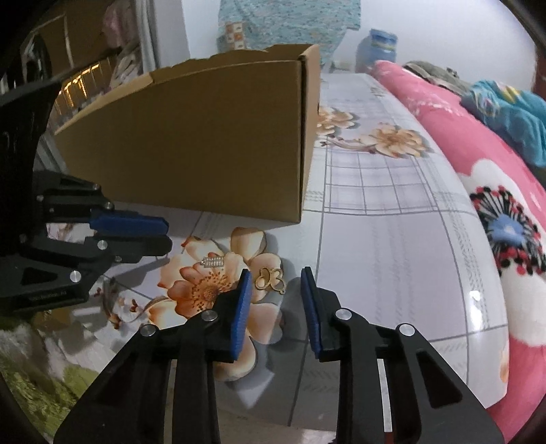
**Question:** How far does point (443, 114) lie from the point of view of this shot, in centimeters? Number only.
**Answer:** 24.7

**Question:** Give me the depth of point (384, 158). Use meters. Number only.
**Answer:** 0.198

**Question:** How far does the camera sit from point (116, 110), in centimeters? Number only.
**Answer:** 9.2

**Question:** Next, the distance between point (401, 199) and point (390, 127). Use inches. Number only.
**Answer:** 5.9

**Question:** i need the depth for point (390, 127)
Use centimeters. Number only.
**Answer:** 24.0

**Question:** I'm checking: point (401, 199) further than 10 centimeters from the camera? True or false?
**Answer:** true

